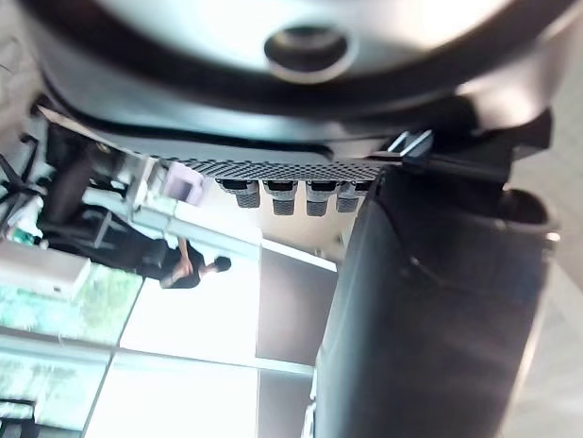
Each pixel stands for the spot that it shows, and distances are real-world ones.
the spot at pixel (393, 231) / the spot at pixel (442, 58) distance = 28 mm.
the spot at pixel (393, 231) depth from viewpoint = 53 mm.
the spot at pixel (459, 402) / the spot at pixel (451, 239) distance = 29 mm.
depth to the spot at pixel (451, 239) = 47 mm.
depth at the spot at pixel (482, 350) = 46 mm.
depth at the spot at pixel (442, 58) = 43 mm.
